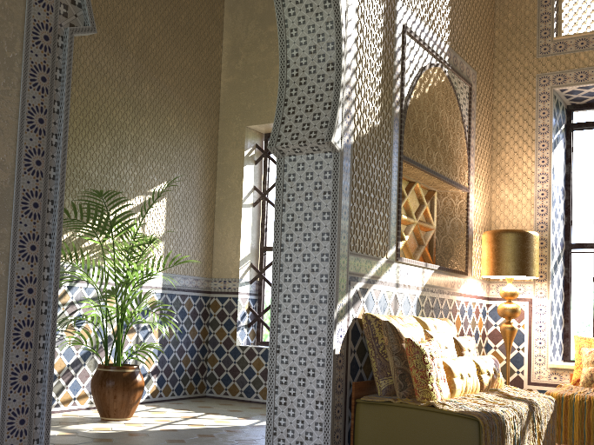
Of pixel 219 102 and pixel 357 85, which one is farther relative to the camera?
pixel 219 102

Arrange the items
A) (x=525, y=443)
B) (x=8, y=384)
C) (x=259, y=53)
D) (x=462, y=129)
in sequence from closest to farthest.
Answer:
(x=8, y=384)
(x=525, y=443)
(x=462, y=129)
(x=259, y=53)

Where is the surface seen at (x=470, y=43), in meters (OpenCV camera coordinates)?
(2.38, -2.48, 11.00)

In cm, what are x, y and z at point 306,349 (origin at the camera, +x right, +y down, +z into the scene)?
(9, 121, 729)

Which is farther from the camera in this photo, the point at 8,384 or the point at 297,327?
the point at 297,327

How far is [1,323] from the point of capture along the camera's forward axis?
394 cm

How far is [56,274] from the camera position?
4.23 m

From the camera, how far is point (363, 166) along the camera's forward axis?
7900 mm

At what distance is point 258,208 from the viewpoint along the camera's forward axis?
1444 centimetres

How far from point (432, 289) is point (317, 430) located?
3.01m

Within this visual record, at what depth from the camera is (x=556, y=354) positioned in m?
11.4

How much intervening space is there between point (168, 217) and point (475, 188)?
16.8 feet

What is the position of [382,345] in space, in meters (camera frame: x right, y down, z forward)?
(0.84, 1.21, 7.61)

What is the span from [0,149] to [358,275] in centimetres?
441

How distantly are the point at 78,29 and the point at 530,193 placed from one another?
843 centimetres

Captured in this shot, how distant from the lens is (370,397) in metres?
7.36

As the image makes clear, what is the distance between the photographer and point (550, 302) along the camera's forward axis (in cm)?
1112

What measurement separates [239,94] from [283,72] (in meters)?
6.66

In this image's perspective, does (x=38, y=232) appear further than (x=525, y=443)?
No

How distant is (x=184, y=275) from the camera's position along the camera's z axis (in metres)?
13.4

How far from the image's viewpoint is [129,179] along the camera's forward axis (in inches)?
482

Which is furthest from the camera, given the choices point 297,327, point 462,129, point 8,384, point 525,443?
point 462,129

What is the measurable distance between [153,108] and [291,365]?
682cm
